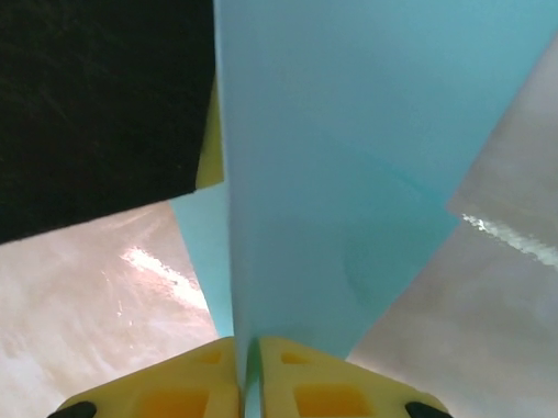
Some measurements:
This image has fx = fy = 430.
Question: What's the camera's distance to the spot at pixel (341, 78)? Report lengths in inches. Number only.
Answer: 4.0

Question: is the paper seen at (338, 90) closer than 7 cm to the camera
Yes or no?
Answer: no

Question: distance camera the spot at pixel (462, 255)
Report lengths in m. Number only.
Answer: 0.106

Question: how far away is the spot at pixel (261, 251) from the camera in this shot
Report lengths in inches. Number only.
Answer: 4.5

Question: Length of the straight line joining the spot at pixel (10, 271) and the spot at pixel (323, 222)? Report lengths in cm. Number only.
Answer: 9.9

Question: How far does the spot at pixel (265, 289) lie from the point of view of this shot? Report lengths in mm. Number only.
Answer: 115

